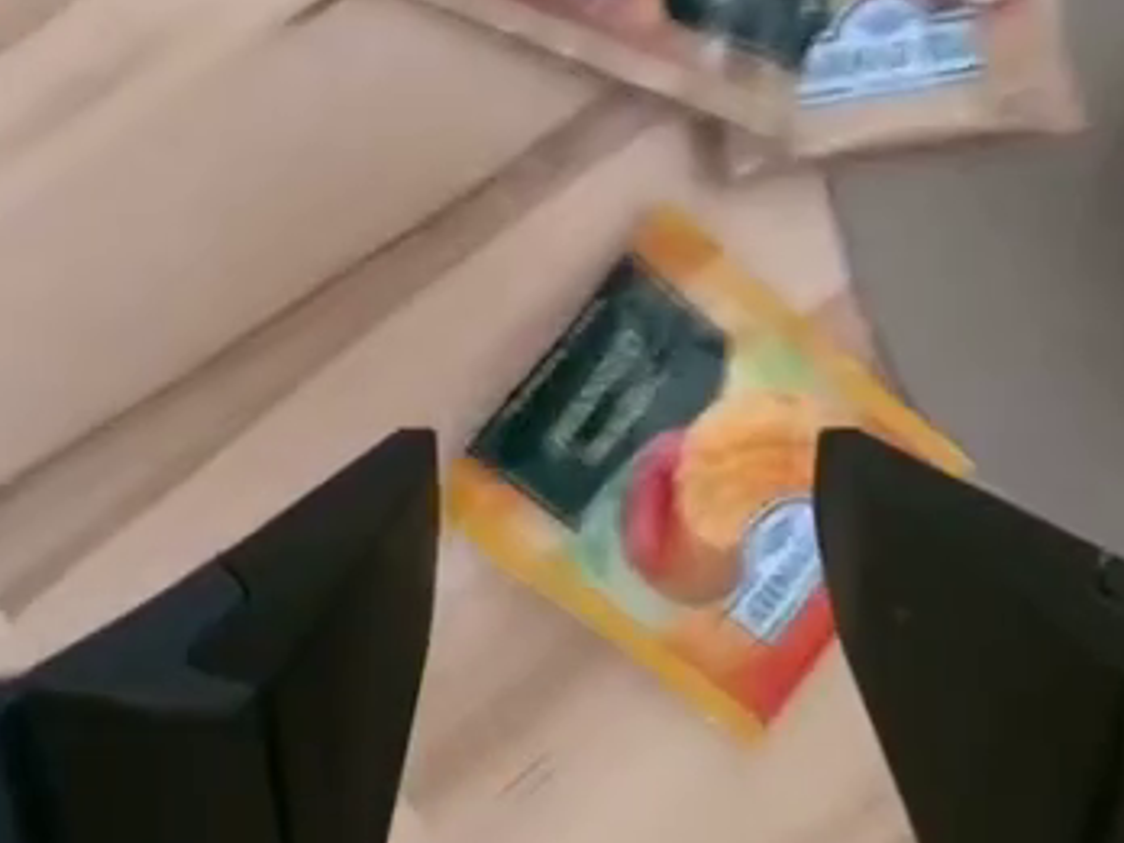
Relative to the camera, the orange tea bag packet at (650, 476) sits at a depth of 181 millimeters.
